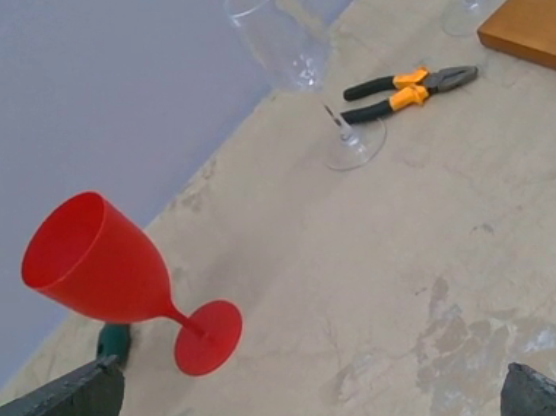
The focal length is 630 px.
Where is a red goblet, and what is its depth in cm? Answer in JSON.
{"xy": [92, 262], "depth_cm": 42.7}
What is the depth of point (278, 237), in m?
0.595
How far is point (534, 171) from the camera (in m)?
0.494
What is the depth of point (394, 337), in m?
0.471
